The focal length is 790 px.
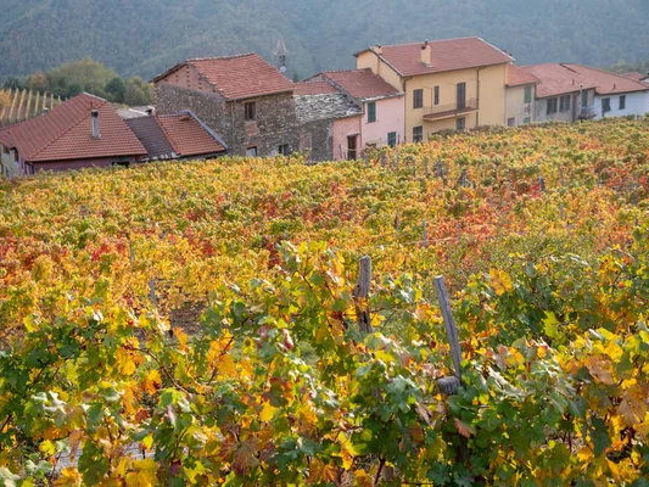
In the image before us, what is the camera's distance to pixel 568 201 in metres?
19.0

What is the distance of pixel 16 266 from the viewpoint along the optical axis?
12905 mm

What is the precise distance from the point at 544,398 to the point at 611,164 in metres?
23.6

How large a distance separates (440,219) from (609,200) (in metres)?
5.77

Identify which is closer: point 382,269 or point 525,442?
point 525,442

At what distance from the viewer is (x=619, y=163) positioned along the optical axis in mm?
25750

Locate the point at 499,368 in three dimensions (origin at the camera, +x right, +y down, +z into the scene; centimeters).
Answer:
(106, 76, 482)

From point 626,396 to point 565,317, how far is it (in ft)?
8.75

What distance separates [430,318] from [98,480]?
2.99m

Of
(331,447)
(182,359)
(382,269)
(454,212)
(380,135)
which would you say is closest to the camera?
(331,447)

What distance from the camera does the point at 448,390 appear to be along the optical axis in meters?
4.55

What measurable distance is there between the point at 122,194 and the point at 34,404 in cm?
1796

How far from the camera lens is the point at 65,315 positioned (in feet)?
18.1

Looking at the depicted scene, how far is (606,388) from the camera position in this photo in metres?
4.48

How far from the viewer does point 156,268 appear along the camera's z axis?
13.3 meters

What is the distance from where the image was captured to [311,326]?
5421 millimetres

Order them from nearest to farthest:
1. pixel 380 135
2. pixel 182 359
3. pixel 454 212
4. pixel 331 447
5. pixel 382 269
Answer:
pixel 331 447 → pixel 182 359 → pixel 382 269 → pixel 454 212 → pixel 380 135

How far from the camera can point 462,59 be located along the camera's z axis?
1858 inches

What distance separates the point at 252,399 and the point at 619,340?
219 centimetres

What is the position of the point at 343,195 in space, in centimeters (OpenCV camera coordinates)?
(50, -124, 2045)

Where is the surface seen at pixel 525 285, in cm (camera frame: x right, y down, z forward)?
(182, 38, 720)

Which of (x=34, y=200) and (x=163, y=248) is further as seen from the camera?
(x=34, y=200)
